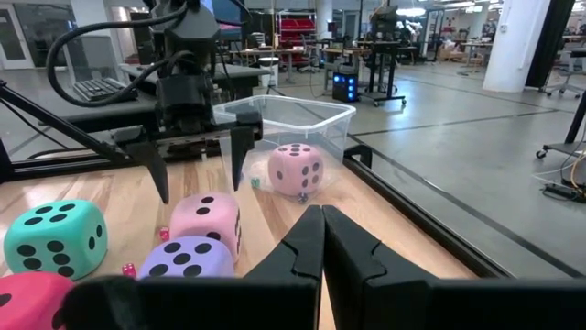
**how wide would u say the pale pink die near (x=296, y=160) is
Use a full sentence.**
From the image, the width of the pale pink die near (x=296, y=160) is estimated at 10.2 centimeters.

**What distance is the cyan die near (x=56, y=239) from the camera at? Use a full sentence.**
The cyan die near (x=56, y=239) has a depth from the camera of 34.4 centimeters.

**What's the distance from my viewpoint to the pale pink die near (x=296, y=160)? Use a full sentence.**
The depth of the pale pink die near (x=296, y=160) is 52.2 centimeters.

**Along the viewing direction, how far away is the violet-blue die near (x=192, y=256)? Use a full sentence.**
Measured from the camera, the violet-blue die near (x=192, y=256) is 30.0 centimeters away.

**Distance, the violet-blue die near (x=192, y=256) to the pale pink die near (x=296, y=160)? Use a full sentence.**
The violet-blue die near (x=192, y=256) and the pale pink die near (x=296, y=160) are 26.6 centimeters apart.

